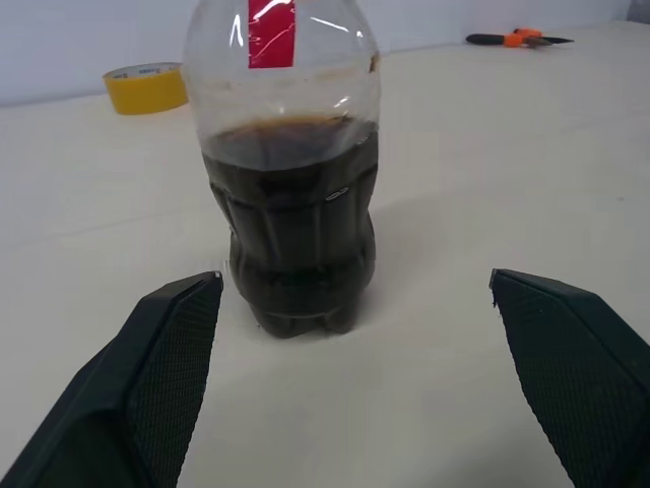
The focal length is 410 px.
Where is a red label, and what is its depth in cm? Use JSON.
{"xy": [271, 45], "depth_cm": 11.8}
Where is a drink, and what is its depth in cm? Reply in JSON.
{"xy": [299, 219], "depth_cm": 13.4}
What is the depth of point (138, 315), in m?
0.07
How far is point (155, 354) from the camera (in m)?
0.06
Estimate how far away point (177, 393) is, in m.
0.07
